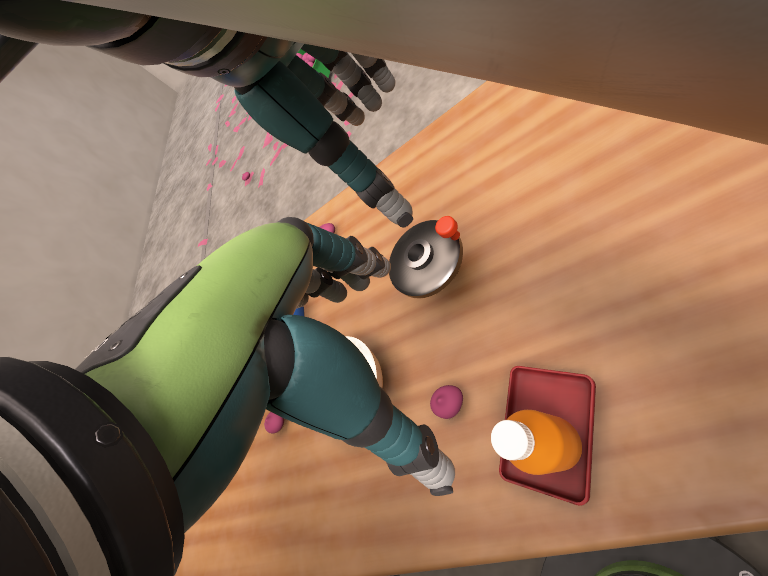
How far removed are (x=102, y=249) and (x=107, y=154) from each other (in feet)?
4.617

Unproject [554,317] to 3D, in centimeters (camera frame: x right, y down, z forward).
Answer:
(21.2, 3.7, 44.7)

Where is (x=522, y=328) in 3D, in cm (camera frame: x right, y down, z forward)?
(18.0, 5.3, 46.6)

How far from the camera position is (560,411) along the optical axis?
407 millimetres

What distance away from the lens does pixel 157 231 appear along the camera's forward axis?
13.574ft

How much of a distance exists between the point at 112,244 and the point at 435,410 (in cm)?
469.3

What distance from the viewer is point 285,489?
0.615 meters

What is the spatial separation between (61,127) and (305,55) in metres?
3.325

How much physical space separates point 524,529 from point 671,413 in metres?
0.194

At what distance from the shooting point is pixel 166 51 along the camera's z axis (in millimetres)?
98

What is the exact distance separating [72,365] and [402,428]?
4180 millimetres

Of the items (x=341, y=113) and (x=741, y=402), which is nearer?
(x=341, y=113)

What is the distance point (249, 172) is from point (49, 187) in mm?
2353

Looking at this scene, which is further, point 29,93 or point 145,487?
point 29,93

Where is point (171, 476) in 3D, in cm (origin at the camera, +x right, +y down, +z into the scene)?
(-3.8, 3.4, 6.4)

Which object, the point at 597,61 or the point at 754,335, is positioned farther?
the point at 754,335

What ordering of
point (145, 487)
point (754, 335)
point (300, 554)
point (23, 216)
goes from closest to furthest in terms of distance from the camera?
point (145, 487), point (754, 335), point (300, 554), point (23, 216)

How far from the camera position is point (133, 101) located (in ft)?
16.876

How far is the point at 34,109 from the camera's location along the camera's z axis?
12.973 ft

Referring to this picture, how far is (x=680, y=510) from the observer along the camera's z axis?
326 millimetres

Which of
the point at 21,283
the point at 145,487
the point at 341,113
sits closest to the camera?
the point at 145,487

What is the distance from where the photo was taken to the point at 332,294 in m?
0.226

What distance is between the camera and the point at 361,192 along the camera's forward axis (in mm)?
200
